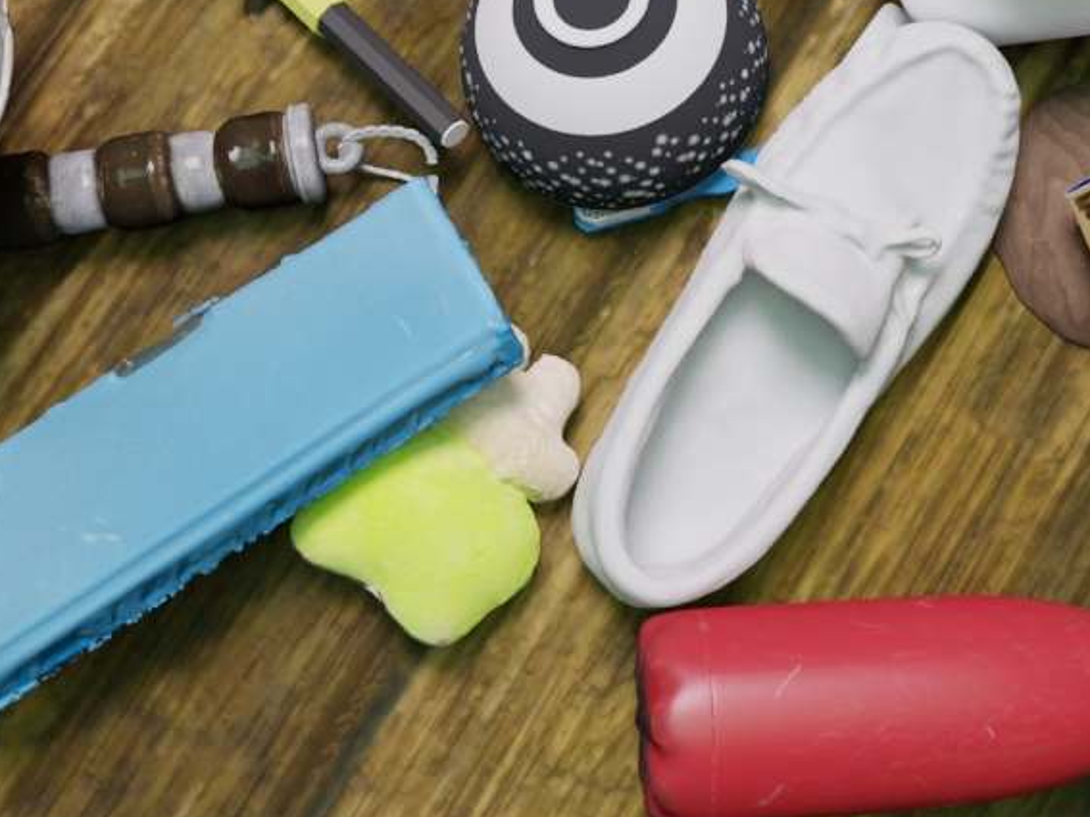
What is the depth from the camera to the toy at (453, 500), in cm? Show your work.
Opposite edges: (304, 559), (579, 375)
Actual span parallel to the image plane ≈ 12.4 cm
Apparent span = sqrt((579 - 304)^2 + (559 - 375)^2) = 331 px
Focal length ≈ 1760 px
Depth = focal length * actual span / apparent span = 1760 * 12.4 / 331 = 65.9 cm
